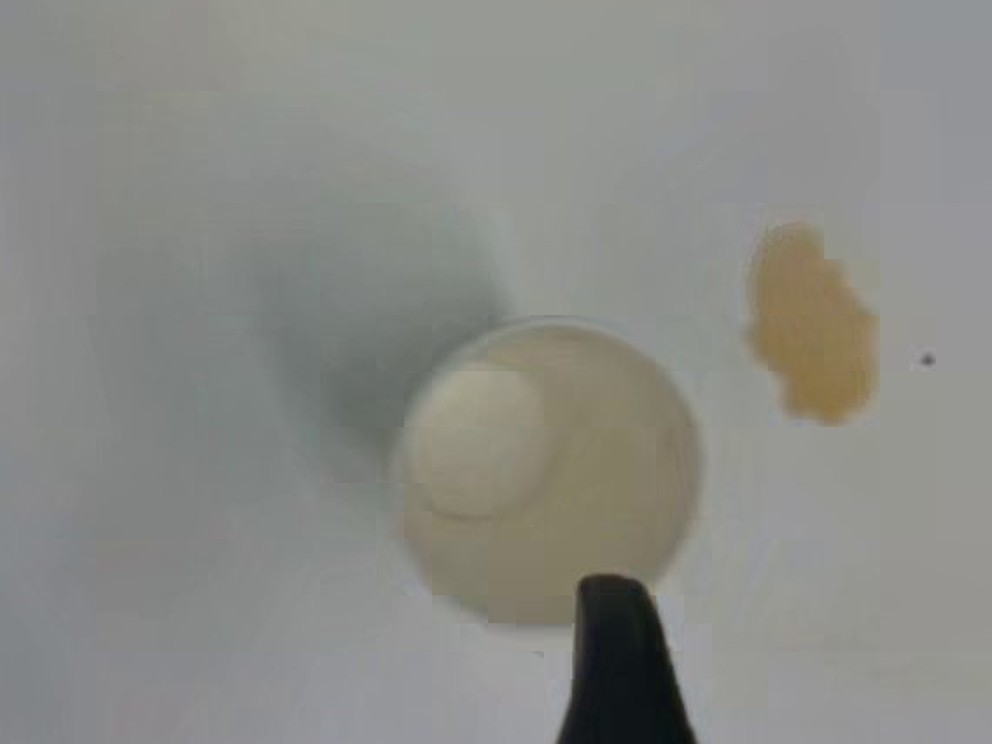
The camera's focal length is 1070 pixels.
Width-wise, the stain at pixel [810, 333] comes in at 0.047 meters.
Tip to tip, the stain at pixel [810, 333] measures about 0.078 meters.
